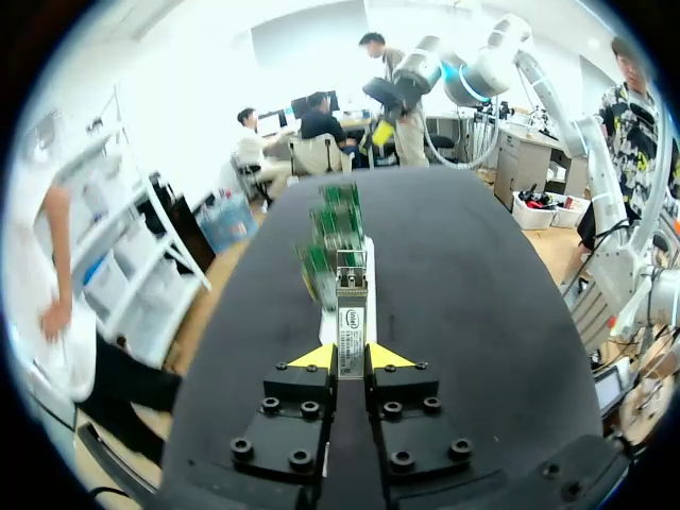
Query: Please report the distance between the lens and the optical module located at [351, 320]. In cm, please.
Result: About 10.7 cm.
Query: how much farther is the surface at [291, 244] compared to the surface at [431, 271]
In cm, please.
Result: Estimated 13.0 cm.
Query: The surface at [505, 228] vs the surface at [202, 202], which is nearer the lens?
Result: The surface at [505, 228] is closer to the camera.
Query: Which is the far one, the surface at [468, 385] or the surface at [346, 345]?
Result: Looks like the surface at [468, 385].
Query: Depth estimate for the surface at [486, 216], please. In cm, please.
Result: 47.1 cm.
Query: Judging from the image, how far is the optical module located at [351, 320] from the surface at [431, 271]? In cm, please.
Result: Roughly 30.9 cm.
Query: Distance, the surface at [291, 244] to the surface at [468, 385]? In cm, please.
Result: The distance is about 44.9 cm.
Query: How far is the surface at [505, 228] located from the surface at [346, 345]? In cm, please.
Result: Just about 49.5 cm.
